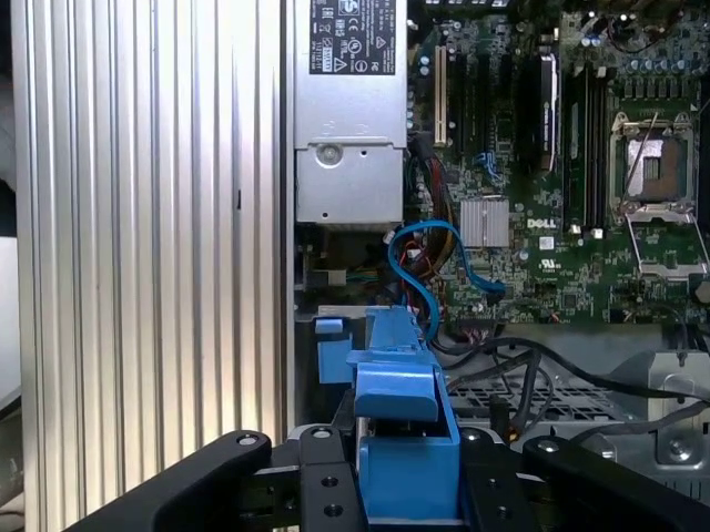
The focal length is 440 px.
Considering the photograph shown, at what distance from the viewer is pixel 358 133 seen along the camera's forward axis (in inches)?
10.00

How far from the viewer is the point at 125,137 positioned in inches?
16.29

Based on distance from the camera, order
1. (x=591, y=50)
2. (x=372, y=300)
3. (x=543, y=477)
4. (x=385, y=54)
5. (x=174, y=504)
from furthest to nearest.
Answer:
(x=591, y=50) → (x=372, y=300) → (x=385, y=54) → (x=543, y=477) → (x=174, y=504)

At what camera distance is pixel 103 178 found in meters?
0.414

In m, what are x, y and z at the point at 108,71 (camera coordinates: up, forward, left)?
(0.191, 0.413, 0.234)

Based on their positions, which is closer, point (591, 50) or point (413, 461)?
point (413, 461)

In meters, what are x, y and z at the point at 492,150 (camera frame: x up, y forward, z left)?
(0.110, 0.395, -0.124)

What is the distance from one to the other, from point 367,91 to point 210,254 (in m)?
0.237

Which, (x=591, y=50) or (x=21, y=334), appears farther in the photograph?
(x=21, y=334)

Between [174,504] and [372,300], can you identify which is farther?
[372,300]

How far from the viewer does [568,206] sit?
39.1 centimetres

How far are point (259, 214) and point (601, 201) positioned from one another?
31.2cm

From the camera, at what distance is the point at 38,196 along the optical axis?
1.372 ft

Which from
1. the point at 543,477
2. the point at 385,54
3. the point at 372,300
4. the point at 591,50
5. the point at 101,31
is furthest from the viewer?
the point at 101,31

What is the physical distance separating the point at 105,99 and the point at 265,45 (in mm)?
160

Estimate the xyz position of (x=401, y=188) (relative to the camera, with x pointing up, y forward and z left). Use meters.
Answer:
(0.048, 0.256, -0.027)

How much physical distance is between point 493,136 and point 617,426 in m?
0.254

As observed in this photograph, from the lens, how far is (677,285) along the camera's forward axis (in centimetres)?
40.2

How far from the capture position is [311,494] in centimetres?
8.7

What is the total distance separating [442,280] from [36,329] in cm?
39.1

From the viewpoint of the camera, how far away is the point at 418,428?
11.6 centimetres

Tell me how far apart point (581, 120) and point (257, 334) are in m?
0.350

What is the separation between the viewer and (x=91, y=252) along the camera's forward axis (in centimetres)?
41.5
